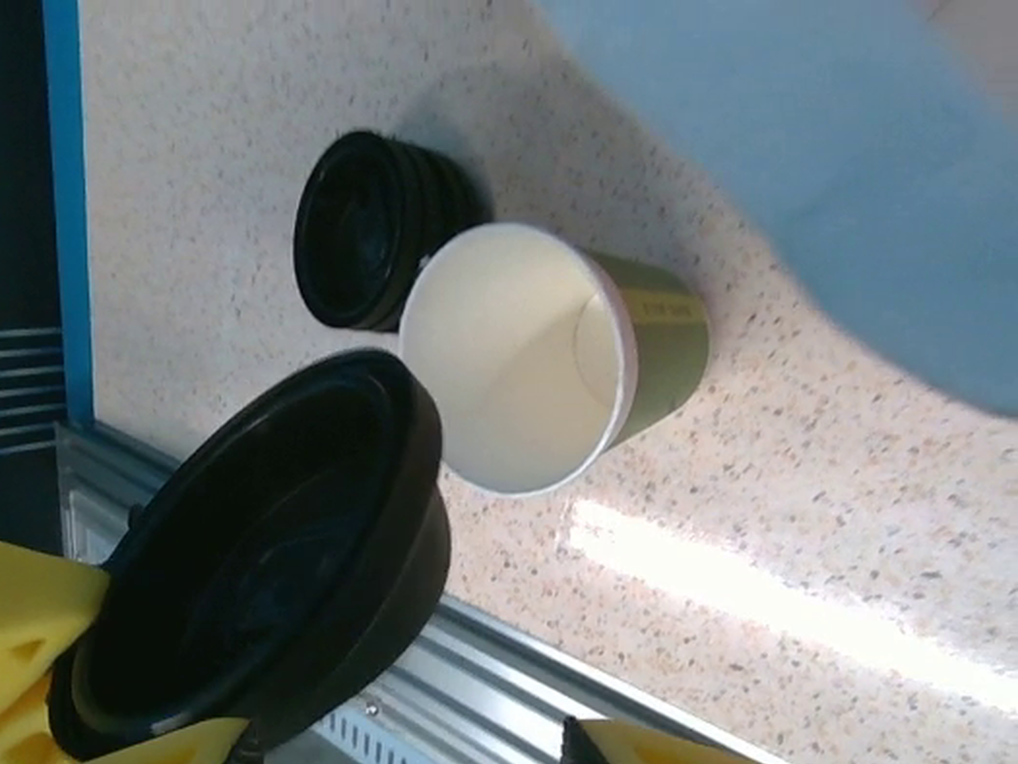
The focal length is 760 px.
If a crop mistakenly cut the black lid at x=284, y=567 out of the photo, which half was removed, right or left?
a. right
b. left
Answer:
b
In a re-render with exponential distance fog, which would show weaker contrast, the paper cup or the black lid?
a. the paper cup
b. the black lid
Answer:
a
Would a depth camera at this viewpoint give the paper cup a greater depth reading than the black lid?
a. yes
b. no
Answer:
a
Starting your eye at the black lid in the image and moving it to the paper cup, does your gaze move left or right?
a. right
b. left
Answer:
a
